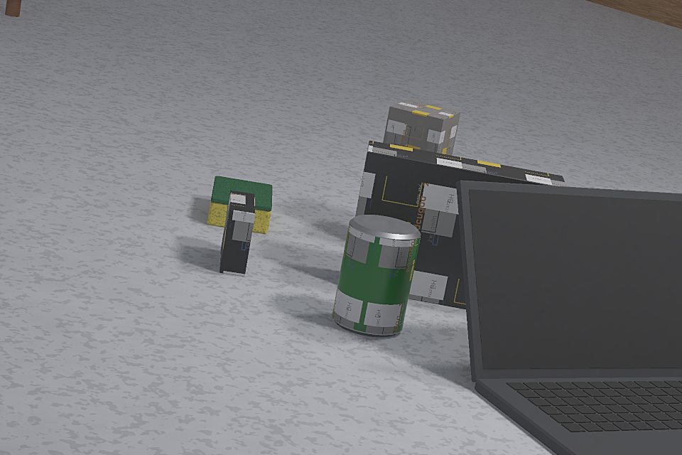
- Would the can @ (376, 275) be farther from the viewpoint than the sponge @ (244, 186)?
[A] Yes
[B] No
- B
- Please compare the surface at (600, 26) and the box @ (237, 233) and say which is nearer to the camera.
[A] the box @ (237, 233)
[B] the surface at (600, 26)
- A
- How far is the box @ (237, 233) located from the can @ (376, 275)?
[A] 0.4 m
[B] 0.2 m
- B
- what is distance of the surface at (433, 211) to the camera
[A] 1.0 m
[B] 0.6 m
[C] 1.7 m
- C
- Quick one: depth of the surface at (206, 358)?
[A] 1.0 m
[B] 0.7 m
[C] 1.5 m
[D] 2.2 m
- C
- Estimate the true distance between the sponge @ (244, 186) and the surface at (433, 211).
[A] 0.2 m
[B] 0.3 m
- B
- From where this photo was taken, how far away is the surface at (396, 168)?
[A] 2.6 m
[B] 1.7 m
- B
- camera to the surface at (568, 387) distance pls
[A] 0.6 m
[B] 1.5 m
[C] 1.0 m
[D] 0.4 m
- B
